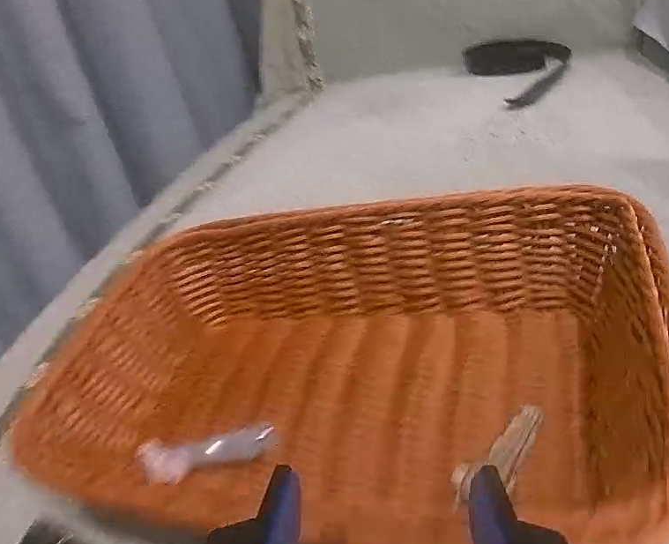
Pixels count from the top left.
Operator: The spot at pixel (x=623, y=282) further away than the spot at pixel (x=263, y=208)?
A. No
B. Yes
Robot: A
Operator: What's the depth to the spot at pixel (x=374, y=257)?
A. 0.631 m
B. 1.336 m
C. 0.141 m
D. 0.298 m
Robot: D
Operator: Which object lies further away from the lens, the spot at pixel (x=194, y=377) or the spot at pixel (x=391, y=63)?
A. the spot at pixel (x=194, y=377)
B. the spot at pixel (x=391, y=63)
Robot: B
Operator: The spot at pixel (x=348, y=148) and the spot at pixel (x=288, y=284): which is further from the camera?
A. the spot at pixel (x=288, y=284)
B. the spot at pixel (x=348, y=148)
Robot: B
Operator: How far is the spot at pixel (x=263, y=208) away from the spot at pixel (x=288, y=284)?
A. 0.044 m
B. 0.075 m
C. 0.221 m
D. 0.128 m
Robot: C
